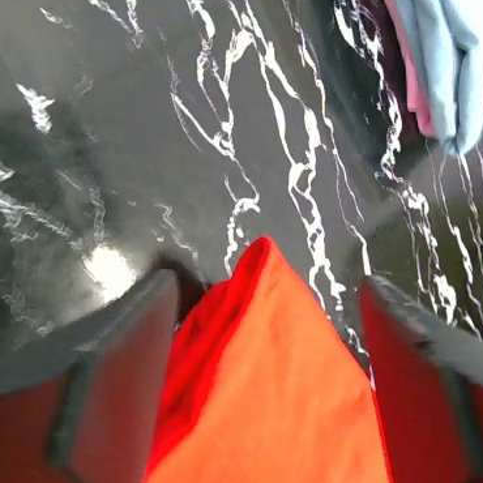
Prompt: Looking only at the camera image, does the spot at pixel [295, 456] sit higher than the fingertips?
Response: No.

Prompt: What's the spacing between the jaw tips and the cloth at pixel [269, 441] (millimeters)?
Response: Something like 76mm.

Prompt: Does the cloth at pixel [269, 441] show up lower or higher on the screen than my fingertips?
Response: In the photo, the cloth at pixel [269, 441] appears lower than the fingertips.

